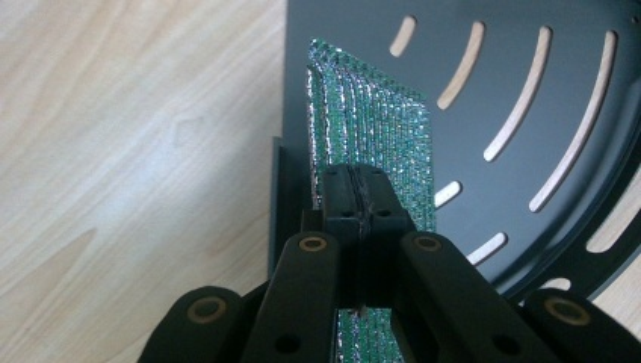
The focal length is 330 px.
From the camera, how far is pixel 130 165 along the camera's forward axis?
0.180 metres

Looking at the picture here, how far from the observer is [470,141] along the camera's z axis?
18.9 cm

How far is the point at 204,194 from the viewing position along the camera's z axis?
18.2cm

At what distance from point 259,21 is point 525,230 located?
0.637 ft

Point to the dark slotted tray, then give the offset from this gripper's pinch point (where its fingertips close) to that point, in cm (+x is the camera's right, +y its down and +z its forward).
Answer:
(529, 46), offset (11.3, -8.6, 7.8)

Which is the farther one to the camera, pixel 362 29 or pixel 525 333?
pixel 362 29

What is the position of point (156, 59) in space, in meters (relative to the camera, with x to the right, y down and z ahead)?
(-0.091, -0.068, 0.181)

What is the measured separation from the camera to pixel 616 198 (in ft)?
0.599

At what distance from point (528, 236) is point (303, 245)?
0.171 m

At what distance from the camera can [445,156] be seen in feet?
0.616

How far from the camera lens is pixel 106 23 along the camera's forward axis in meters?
0.180

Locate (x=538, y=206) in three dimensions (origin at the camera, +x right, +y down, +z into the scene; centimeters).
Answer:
(12.8, 1.5, 18.9)

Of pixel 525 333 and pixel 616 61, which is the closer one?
pixel 525 333

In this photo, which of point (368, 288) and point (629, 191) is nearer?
point (368, 288)

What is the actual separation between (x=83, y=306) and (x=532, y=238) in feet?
0.839

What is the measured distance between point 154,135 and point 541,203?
0.737 ft

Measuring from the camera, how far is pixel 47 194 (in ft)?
0.583

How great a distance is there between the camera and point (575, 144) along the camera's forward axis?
0.191m
